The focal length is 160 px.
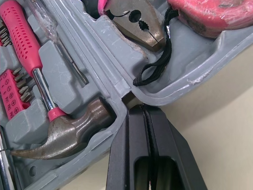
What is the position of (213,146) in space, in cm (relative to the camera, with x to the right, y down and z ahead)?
(4.8, 2.9, 8.7)

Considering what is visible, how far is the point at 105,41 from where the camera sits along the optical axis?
11.4 centimetres

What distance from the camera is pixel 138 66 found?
0.335 feet

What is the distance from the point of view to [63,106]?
11.2cm

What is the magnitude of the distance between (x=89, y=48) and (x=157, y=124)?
0.078m

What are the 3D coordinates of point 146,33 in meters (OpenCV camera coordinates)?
(0.012, -0.041, 0.106)

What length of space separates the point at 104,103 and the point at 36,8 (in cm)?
13.1

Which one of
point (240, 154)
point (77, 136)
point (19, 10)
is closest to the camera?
point (240, 154)

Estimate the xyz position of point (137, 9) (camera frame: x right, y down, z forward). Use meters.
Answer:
(0.007, -0.061, 0.110)

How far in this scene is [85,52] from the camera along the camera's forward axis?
0.118 metres

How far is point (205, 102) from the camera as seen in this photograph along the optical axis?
0.092 m

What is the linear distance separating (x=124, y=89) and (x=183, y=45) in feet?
0.161

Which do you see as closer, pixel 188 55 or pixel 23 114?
pixel 188 55

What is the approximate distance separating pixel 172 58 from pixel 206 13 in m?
0.031

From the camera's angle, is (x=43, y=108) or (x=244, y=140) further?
(x=43, y=108)

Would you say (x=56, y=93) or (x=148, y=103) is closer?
(x=148, y=103)

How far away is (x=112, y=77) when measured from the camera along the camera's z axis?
0.105 m

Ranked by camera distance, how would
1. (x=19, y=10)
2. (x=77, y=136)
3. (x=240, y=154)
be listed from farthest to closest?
(x=19, y=10)
(x=77, y=136)
(x=240, y=154)

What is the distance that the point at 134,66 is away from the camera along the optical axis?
0.336 feet

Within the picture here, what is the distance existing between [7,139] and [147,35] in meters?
0.138

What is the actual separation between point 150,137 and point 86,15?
108mm

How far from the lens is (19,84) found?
13.6 centimetres

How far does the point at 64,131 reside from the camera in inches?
4.15
